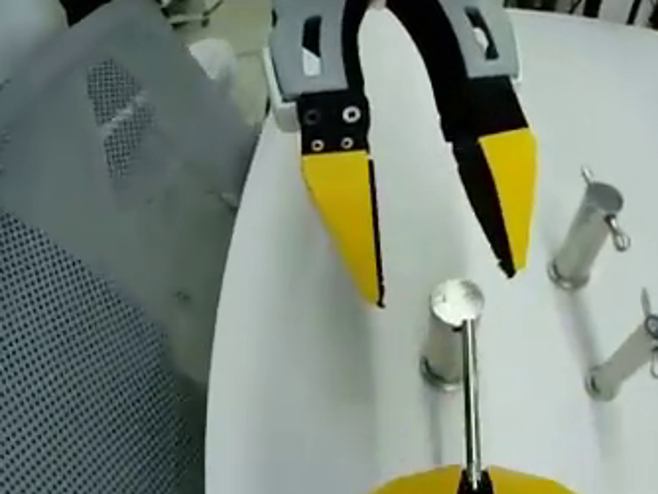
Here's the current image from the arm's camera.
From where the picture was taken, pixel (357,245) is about 122 mm away.
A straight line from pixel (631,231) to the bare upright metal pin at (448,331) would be 170 mm long.
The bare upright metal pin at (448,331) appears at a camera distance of 140 mm.
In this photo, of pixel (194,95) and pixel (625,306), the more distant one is pixel (194,95).
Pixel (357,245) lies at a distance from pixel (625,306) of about 167 mm.
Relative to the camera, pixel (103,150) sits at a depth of 227 mm.
